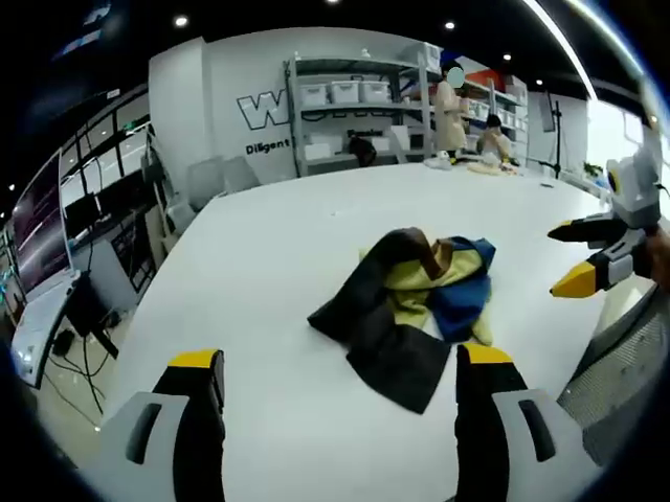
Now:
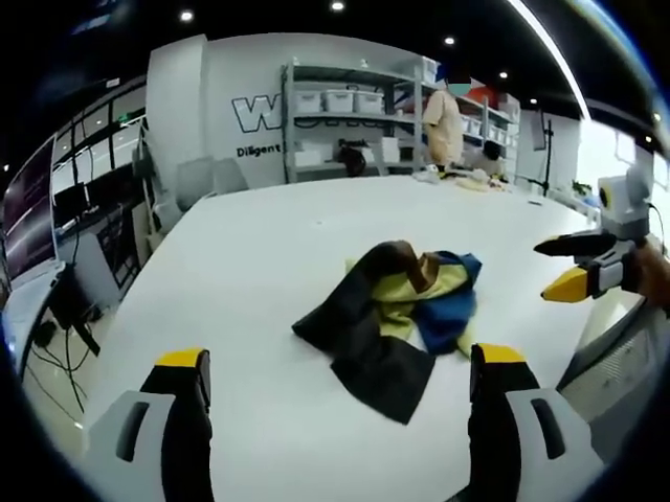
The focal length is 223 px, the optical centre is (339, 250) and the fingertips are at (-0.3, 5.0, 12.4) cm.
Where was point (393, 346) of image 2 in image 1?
[407, 335]
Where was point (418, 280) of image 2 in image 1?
[431, 267]
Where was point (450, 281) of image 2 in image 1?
[464, 267]
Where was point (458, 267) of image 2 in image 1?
[471, 252]
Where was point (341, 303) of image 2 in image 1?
[355, 292]
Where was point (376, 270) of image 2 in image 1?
[389, 258]
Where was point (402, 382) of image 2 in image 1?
[416, 371]
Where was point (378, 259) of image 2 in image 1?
[390, 247]
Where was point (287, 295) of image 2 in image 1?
[302, 288]
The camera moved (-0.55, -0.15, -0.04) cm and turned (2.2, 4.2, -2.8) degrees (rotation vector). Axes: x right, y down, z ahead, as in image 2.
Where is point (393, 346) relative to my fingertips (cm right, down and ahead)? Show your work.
Same point in image 1: (407, 335)
Lens distortion: small
Without the rotation = (407, 335) rotated by (-2.2, -4.2, 2.8) degrees = (386, 346)
Disparity in x = 386 - 393 = -7 px, too small to triangulate
Depth ≈ 21.8 cm
Right of the camera ≈ 5.7 cm
Down from the camera ≈ 10.3 cm
From the fingertips = (right, down, depth) - fingertips = (5.7, 10.3, 21.8) - (-0.3, 5.0, 12.4) = (6.0, 5.3, 9.4) cm
Between the fingers? no
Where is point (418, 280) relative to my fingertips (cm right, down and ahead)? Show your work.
Same point in image 1: (431, 267)
Lens distortion: small
Without the rotation = (431, 267) rotated by (-2.2, -4.2, 2.8) degrees = (412, 279)
Disparity in x = 412 - 418 = -6 px, too small to triangulate
Depth ≈ 25.5 cm
Right of the camera ≈ 9.5 cm
Down from the camera ≈ 3.6 cm
From the fingertips = (right, down, depth) - fingertips = (9.5, 3.6, 25.5) - (-0.3, 5.0, 12.4) = (9.8, -1.4, 13.1) cm
Between the fingers? no
